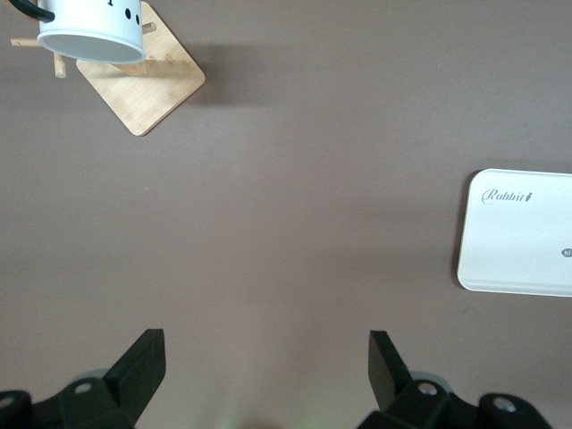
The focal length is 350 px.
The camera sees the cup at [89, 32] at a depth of 305 mm.
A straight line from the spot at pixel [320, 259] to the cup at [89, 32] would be 469 mm long.
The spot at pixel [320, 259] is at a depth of 632 mm.
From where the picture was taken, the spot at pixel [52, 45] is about 326 mm away.
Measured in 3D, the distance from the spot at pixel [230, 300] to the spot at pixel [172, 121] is 339 mm.
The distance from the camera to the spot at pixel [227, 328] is 655 mm.
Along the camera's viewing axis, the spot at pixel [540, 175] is 601 mm out.
